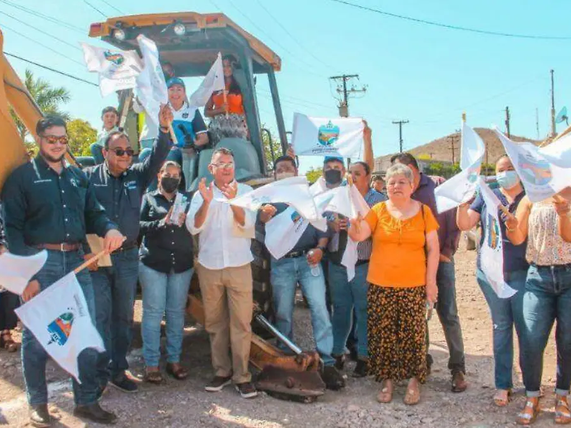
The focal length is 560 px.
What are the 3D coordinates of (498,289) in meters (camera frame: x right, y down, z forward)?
(1.61, 0.57, 4.25)

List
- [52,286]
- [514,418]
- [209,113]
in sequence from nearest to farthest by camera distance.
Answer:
[52,286] < [514,418] < [209,113]

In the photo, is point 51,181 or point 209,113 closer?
point 51,181

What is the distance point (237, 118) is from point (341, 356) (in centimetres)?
270

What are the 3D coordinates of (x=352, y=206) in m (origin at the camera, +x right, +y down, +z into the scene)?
(0.54, -0.06, 4.46)

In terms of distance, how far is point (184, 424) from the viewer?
3946mm

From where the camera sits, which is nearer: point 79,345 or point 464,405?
point 79,345

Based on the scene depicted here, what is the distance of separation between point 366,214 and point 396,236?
31cm

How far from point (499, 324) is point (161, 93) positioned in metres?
3.27

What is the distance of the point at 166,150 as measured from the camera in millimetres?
4376

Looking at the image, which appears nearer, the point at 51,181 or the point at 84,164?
the point at 51,181

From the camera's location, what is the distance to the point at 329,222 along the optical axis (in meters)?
5.04

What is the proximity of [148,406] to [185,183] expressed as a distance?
7.49 feet

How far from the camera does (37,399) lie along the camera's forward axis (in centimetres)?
373

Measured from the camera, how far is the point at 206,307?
466 cm

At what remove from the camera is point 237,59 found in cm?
607

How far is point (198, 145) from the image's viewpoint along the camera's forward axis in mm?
5717

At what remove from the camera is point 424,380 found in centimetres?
456

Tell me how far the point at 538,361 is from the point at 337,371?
1.61 metres

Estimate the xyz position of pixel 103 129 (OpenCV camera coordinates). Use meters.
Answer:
(-2.13, -0.99, 6.50)

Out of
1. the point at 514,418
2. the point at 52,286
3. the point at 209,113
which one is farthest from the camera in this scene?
the point at 209,113

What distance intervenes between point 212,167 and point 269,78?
2386mm

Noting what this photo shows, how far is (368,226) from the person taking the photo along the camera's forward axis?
459cm
